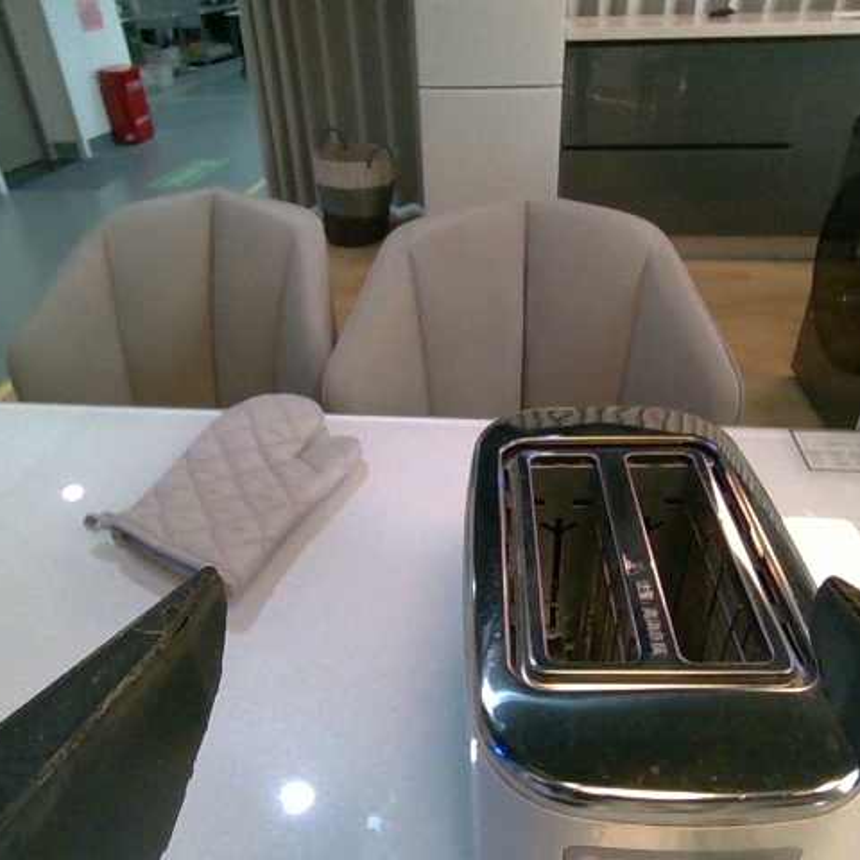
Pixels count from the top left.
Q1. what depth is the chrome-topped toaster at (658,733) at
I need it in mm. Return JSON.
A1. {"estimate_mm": 254}

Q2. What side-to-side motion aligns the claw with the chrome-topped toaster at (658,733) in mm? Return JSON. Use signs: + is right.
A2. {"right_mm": 63}

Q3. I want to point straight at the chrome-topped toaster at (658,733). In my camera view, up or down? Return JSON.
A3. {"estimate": "down"}

